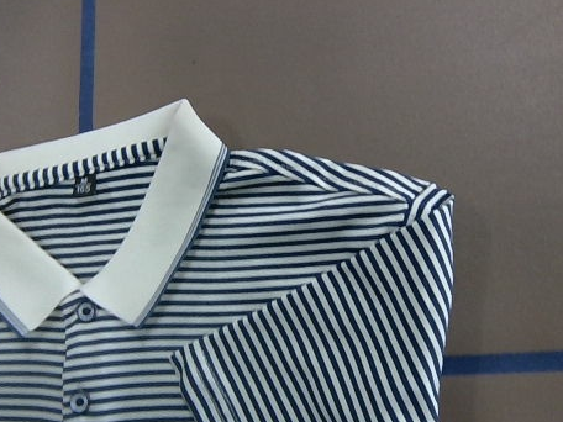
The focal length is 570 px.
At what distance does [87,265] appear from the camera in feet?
1.135

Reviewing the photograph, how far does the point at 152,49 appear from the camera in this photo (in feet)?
1.201

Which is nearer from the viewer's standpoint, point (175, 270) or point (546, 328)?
point (546, 328)

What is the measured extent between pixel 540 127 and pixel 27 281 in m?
0.305

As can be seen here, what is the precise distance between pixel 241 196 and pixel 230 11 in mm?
121

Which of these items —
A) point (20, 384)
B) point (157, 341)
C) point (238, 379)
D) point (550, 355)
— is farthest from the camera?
point (20, 384)

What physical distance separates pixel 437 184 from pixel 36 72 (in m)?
0.271

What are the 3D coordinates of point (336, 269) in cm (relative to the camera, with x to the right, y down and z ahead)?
(2.9, 3.1, 29.6)

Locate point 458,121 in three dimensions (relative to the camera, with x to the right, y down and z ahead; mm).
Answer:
(96, -49, 305)

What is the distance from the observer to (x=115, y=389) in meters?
0.321

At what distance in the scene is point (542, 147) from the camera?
0.954 feet

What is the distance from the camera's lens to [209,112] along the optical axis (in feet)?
1.139

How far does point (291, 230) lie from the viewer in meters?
0.307

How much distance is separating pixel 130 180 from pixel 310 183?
111 millimetres

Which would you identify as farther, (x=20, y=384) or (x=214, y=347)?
(x=20, y=384)

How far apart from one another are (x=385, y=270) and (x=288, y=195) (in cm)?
6.9

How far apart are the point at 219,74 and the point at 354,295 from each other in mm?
159

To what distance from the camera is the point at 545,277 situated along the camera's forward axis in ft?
0.912

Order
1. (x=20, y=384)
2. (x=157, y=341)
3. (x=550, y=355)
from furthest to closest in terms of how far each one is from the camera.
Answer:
(x=20, y=384) > (x=157, y=341) > (x=550, y=355)

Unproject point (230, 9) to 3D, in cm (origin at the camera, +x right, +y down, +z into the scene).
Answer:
(-3.1, -12.5, 35.6)

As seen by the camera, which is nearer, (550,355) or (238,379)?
(550,355)

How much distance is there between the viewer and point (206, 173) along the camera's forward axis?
1.085 ft

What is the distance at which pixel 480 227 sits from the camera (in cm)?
29.1
